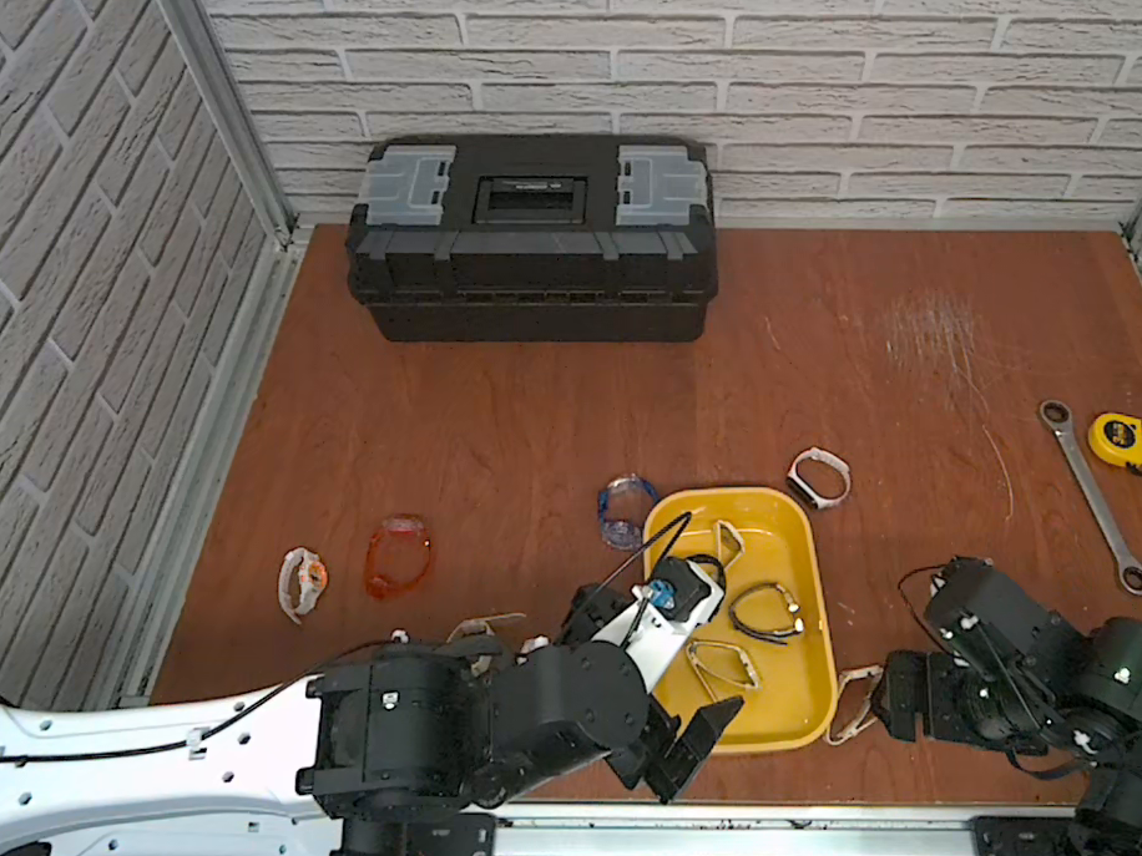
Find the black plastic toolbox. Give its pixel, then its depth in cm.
(455, 239), 97.8 cm
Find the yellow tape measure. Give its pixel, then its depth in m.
(1118, 439), 0.995 m
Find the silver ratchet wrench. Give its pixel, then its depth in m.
(1056, 414), 1.040 m
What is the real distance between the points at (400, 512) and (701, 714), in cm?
48.4
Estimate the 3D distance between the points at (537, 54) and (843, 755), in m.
0.817
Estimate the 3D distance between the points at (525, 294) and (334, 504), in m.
0.303
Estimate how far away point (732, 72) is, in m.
1.099
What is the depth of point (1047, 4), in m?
1.024
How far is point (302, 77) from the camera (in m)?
1.100
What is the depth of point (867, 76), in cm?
110.2
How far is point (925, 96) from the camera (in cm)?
111.9
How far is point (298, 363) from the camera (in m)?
1.094
